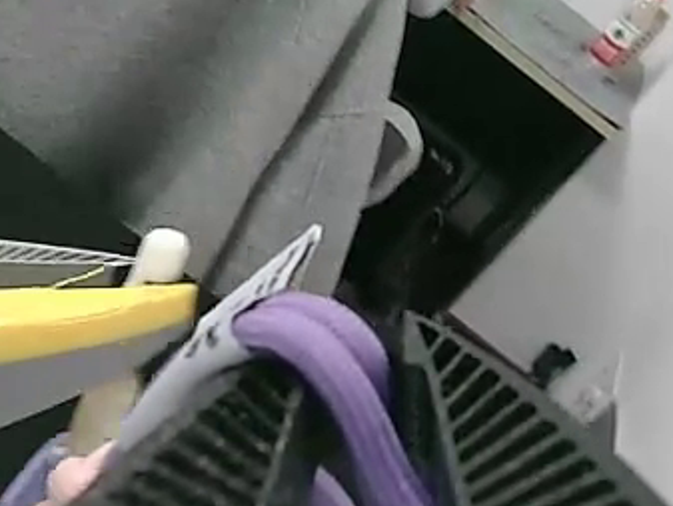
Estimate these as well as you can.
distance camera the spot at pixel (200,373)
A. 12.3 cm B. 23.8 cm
A. 12.3 cm
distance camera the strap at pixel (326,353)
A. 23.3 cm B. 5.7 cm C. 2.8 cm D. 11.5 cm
D. 11.5 cm
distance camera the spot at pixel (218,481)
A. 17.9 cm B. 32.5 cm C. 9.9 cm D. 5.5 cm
C. 9.9 cm
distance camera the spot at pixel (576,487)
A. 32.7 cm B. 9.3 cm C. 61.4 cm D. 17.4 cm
B. 9.3 cm
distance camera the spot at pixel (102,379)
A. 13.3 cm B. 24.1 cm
B. 24.1 cm
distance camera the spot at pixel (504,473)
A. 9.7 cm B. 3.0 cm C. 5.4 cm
A. 9.7 cm
